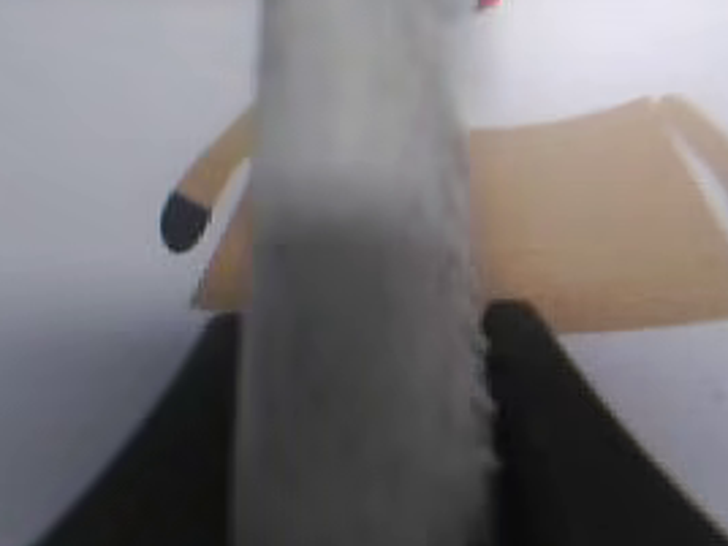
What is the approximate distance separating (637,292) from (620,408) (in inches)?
0.49

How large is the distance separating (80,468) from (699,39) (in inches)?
3.22

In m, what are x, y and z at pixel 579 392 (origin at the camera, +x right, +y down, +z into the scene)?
(0.017, 0.009, 0.104)

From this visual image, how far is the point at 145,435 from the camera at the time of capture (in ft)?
0.32

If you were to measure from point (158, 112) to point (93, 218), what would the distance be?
1.4 centimetres

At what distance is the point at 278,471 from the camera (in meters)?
0.10

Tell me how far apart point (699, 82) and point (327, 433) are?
0.210 ft

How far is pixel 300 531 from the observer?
0.10m

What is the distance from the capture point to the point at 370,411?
0.324ft

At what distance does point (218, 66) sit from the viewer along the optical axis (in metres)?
0.15

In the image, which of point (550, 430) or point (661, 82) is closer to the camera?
point (550, 430)

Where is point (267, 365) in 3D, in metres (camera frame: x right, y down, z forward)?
(-0.007, 0.007, 0.103)

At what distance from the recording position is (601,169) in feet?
0.46

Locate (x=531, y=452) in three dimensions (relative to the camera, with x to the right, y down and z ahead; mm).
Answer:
(12, 13, 95)

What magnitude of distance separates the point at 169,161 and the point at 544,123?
0.04 metres

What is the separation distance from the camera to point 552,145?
141mm

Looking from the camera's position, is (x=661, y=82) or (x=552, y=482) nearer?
(x=552, y=482)

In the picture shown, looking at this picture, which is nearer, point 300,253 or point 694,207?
point 300,253

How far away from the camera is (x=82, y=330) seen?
0.15 m

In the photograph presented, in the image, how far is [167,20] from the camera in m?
0.15
